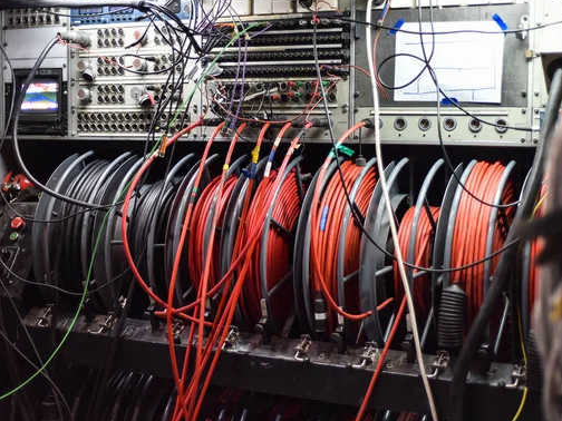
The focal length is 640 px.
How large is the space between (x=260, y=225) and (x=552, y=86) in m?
1.21

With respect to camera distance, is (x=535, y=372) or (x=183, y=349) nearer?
(x=535, y=372)

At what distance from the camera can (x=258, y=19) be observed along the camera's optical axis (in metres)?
2.94

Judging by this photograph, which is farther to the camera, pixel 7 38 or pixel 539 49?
pixel 7 38

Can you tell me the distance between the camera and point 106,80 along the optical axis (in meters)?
3.23

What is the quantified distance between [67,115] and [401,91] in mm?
1728

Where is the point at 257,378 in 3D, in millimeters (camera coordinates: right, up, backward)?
(-94, -663, -2520)

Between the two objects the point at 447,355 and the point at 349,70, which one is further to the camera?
the point at 349,70

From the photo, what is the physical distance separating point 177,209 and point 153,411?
96 cm

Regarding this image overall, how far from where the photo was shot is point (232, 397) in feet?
9.44

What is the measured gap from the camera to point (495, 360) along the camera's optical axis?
2.35m

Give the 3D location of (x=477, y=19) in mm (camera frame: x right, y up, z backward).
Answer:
(817, 794, -2617)

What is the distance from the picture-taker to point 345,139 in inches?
107

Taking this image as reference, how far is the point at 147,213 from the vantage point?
2.86 meters

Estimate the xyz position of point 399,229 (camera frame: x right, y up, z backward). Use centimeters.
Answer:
(46, -8, -247)

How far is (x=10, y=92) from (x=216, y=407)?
1.96 metres

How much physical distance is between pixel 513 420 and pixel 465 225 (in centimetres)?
68

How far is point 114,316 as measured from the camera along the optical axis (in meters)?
2.84

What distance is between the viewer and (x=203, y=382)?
8.66ft

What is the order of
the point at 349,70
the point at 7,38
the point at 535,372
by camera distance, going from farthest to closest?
the point at 7,38, the point at 349,70, the point at 535,372

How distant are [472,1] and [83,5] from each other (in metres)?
1.71

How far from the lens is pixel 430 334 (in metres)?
2.69

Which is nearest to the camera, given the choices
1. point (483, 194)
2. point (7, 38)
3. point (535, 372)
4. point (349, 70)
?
point (535, 372)
